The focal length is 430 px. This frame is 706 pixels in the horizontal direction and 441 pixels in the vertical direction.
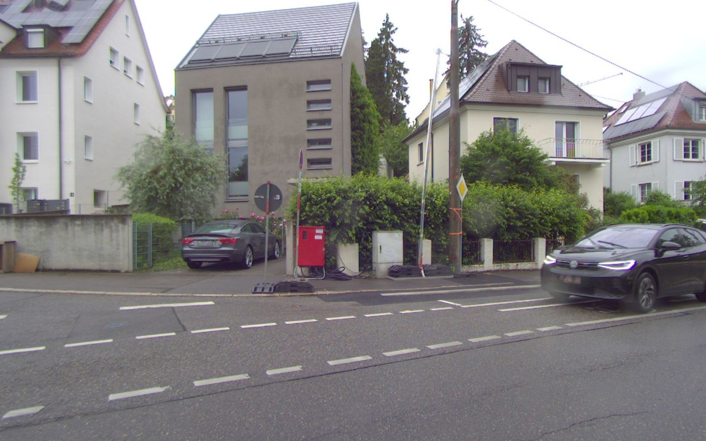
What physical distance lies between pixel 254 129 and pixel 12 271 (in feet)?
34.6

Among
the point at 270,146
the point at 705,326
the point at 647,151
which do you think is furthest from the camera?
the point at 647,151

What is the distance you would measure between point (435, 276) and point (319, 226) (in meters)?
3.39

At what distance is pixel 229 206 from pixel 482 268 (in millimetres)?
11408

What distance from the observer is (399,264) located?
11.1 m

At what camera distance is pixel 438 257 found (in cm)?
1273

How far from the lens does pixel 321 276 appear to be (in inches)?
420

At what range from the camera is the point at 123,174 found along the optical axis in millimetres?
15058

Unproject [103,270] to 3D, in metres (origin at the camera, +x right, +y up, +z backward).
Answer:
(-6.73, -1.29, -11.43)

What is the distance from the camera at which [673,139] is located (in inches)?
1237

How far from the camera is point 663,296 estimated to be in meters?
9.23

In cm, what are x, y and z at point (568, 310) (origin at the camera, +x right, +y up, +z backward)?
(387, -155, -763)

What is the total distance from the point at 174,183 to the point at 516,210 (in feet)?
39.3

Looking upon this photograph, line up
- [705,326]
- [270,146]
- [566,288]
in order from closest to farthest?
1. [705,326]
2. [566,288]
3. [270,146]

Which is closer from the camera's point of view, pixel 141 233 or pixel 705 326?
pixel 705 326

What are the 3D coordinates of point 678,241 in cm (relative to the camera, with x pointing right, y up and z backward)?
(639, -41, -837)

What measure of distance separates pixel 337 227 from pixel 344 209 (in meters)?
0.54

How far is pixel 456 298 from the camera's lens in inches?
339

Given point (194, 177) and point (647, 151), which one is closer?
point (194, 177)

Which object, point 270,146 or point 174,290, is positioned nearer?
point 174,290

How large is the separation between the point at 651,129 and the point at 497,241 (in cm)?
2556

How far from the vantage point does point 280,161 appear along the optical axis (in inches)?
738

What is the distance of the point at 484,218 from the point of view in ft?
44.5
